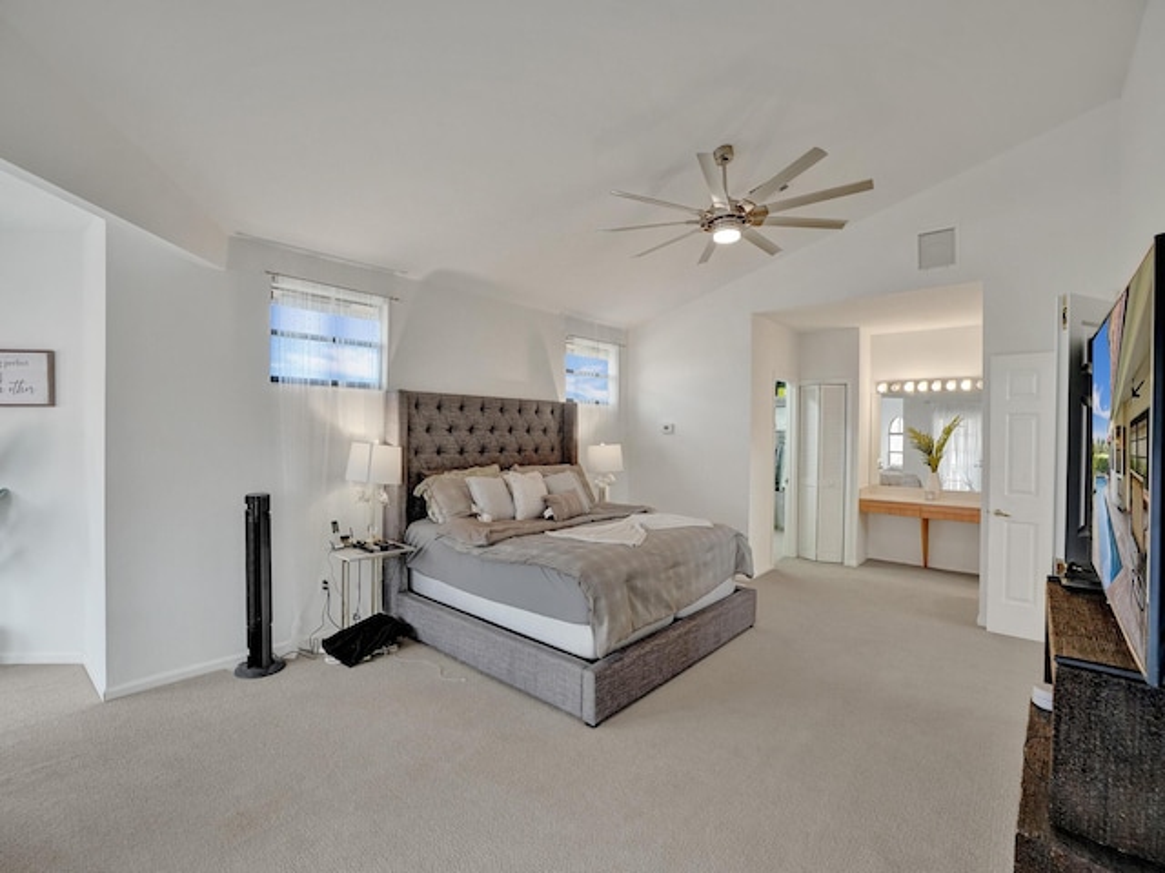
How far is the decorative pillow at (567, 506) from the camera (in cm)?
407.8
